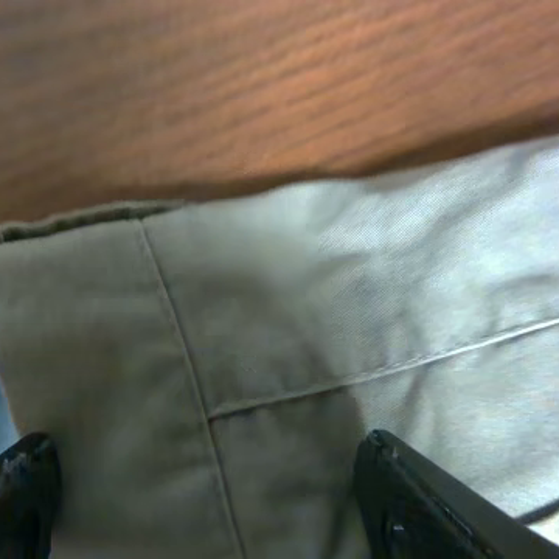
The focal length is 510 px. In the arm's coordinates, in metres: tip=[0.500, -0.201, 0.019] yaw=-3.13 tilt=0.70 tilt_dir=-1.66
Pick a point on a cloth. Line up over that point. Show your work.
Cloth: pixel (452, 303)
Going straight down, the gripper lands at: (201, 453)
Offset right in the picture ≈ 0.063 m
Offset up in the picture ≈ 0.034 m
Picture right, in the arm's axes = (cos(yaw), sin(yaw)) = (cos(-3.13), sin(-3.13)) = (-1.000, -0.012)
Picture up, in the arm's axes = (-sin(yaw), cos(yaw)) = (0.012, -1.000)
Move = offset right * picture right + offset up * picture up = 0.063 * (-1.000, -0.012) + 0.034 * (0.012, -1.000) = (-0.063, -0.035) m
Goal = tip + move = (0.500, -0.201) + (-0.063, -0.035) = (0.437, -0.236) m
Distance to move = sqrt((-0.063)^2 + (-0.035)^2) = 0.072 m
Lined up to begin with (within 0.02 m)? 0.072 >= 0.02, so no
